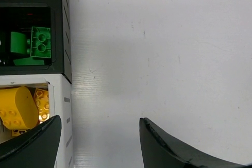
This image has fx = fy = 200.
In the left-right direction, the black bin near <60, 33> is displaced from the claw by 5.5cm to the left.
